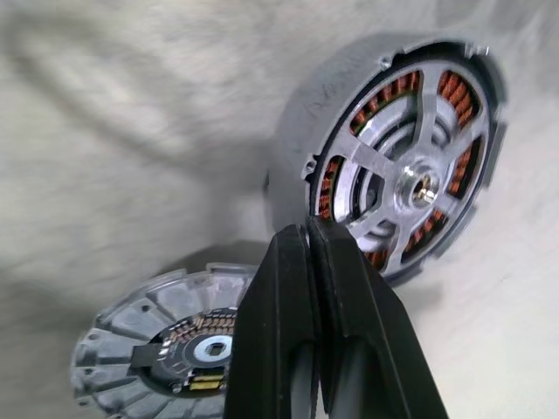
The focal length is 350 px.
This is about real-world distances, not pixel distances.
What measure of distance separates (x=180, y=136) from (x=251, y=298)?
0.064 meters

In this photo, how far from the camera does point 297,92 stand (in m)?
0.121

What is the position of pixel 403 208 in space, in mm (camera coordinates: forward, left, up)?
(130, -49, 1)

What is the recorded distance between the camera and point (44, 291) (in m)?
0.110

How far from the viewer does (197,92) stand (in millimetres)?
107

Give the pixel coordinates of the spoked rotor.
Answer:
(411,187)

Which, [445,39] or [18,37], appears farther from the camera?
[445,39]

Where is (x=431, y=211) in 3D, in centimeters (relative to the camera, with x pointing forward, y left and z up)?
(14.5, -6.6, -0.1)

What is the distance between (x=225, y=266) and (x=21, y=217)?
6.5 cm

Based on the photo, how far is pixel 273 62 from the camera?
4.52 inches

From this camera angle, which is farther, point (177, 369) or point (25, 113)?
point (177, 369)

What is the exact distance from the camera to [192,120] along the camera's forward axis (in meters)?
0.109

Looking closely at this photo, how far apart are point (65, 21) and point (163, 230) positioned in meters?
0.065

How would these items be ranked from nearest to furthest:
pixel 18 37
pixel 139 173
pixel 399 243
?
1. pixel 18 37
2. pixel 139 173
3. pixel 399 243

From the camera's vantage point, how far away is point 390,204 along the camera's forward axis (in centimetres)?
12.6

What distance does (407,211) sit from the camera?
0.132 metres

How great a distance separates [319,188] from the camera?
0.359 feet

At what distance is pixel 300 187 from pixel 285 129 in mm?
25
